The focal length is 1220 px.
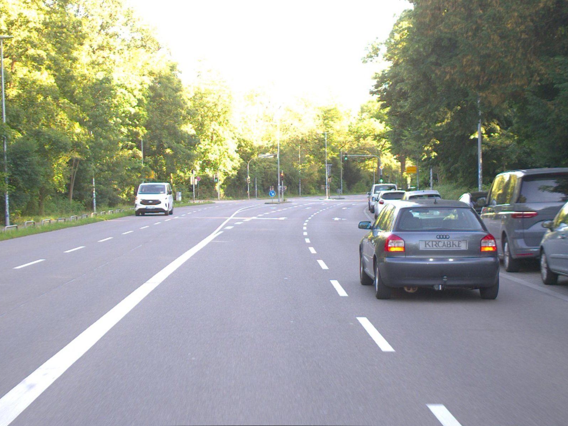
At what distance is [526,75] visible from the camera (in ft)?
113

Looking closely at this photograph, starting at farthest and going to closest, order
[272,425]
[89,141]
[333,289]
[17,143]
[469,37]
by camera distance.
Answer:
[89,141]
[17,143]
[469,37]
[333,289]
[272,425]

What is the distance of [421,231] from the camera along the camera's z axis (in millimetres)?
16527

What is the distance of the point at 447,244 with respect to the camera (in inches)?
621

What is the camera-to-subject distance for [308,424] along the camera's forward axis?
8.13 meters

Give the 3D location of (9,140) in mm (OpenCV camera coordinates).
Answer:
(-12627, -3341, 55727)

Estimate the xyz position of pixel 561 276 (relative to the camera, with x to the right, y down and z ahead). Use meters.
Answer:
(4.36, 0.99, 19.25)

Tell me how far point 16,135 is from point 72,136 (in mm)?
4836

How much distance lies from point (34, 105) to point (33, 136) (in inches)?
80.9

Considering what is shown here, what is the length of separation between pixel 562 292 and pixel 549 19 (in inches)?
795

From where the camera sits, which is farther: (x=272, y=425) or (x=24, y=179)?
(x=24, y=179)

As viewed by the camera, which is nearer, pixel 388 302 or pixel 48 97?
pixel 388 302

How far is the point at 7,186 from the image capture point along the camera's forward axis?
171 feet

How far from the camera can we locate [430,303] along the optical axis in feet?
55.0

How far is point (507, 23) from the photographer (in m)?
34.2

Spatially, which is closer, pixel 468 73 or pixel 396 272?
pixel 396 272

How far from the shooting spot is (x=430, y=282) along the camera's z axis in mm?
15831

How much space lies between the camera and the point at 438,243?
15.8 m

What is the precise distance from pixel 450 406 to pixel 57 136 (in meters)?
51.8

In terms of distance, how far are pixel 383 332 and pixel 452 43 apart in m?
28.2

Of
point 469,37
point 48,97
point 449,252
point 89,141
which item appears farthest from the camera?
point 89,141

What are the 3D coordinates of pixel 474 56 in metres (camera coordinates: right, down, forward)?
(5.60, -4.55, 35.77)

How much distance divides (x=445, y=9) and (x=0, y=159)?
23.2 metres
